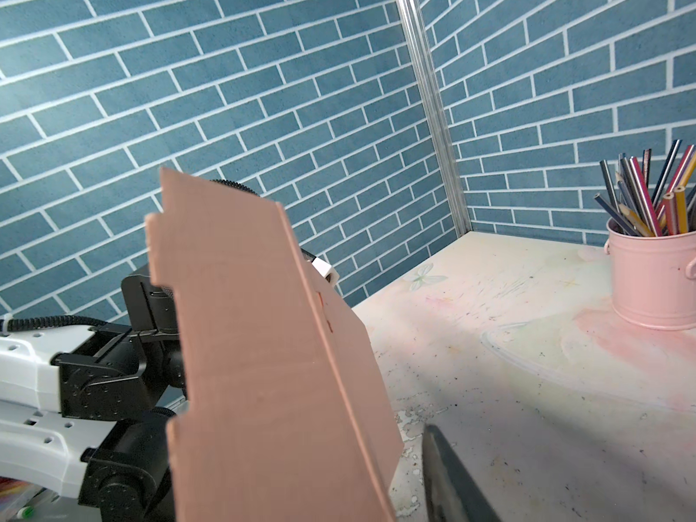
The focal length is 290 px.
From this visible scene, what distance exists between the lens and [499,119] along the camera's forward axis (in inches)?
24.90

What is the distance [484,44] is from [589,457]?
0.67 meters

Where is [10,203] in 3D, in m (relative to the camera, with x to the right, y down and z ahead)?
(-0.558, -0.088, 0.519)

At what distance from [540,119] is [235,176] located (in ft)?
2.01

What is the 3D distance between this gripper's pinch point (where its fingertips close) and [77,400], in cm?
31.1

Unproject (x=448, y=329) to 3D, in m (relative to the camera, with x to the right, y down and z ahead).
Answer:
(0.173, 0.111, 0.493)

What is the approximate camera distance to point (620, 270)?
0.35 metres

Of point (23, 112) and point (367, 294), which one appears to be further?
point (367, 294)

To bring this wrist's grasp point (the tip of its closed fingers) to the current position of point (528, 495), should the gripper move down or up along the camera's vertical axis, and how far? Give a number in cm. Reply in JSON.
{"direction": "down", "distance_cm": 14.5}

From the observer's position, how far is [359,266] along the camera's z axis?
2.530ft

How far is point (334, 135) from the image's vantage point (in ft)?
2.29

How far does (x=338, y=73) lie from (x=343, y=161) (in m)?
0.18

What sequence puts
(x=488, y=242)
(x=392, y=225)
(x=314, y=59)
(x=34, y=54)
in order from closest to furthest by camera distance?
1. (x=34, y=54)
2. (x=314, y=59)
3. (x=488, y=242)
4. (x=392, y=225)

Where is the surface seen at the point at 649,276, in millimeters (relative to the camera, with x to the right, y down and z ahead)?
(344, 16, 319)

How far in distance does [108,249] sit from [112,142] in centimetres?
18.1

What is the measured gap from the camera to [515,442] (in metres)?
0.29

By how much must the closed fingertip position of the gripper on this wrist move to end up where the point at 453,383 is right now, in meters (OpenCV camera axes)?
(0.144, 0.104, 0.303)

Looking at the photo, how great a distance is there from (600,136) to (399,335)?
0.46m

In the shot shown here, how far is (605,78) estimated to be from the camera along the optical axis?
44.5 cm

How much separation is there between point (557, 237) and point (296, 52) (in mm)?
670

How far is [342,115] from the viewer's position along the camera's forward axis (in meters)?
0.70

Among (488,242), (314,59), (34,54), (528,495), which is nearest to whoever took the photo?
(528,495)

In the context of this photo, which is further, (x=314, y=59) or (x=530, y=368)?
(x=314, y=59)

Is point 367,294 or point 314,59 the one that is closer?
point 314,59

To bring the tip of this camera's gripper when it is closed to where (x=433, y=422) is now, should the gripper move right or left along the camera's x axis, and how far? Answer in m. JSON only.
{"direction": "right", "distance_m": 0.105}

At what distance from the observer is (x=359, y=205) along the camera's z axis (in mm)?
746

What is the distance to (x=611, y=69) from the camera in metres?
0.43
